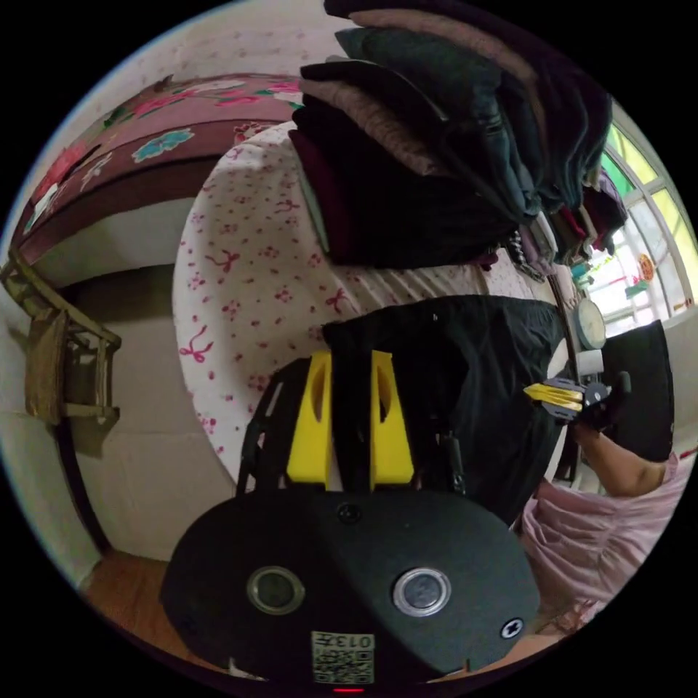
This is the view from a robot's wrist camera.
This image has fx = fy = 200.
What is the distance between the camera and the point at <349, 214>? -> roughly 11.3in
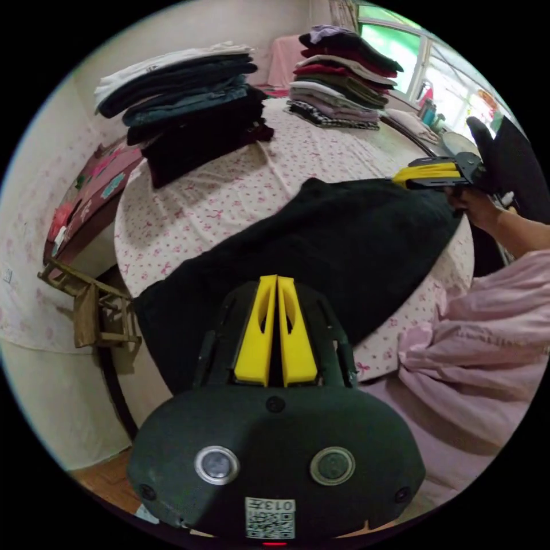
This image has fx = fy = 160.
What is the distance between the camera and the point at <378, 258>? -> roughly 11.7in
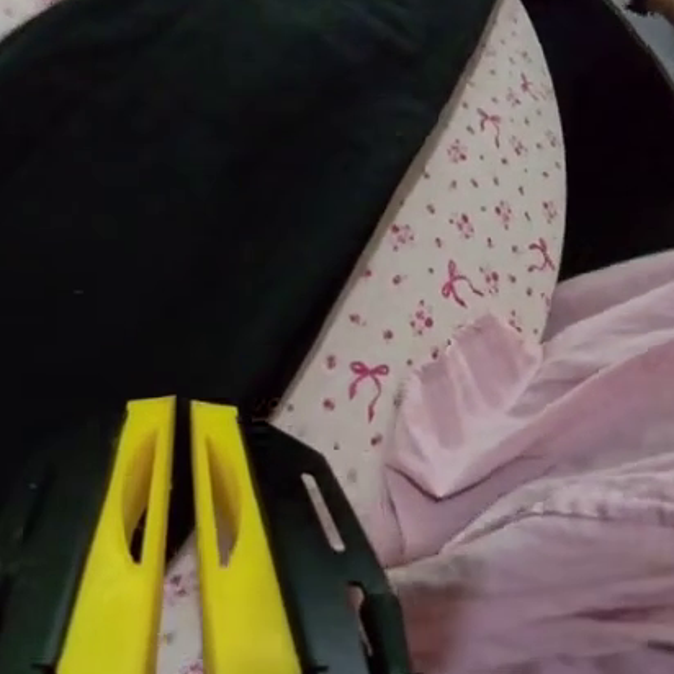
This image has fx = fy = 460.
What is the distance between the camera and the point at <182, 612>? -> roughly 9.7in
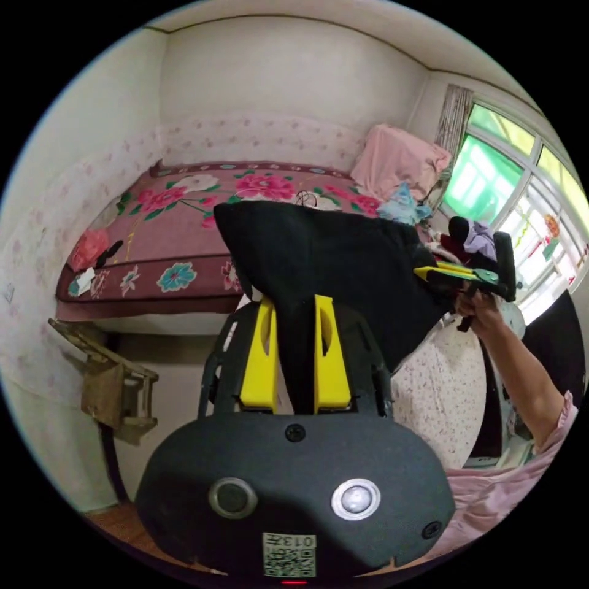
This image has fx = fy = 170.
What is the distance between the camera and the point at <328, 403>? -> roughly 2.4in
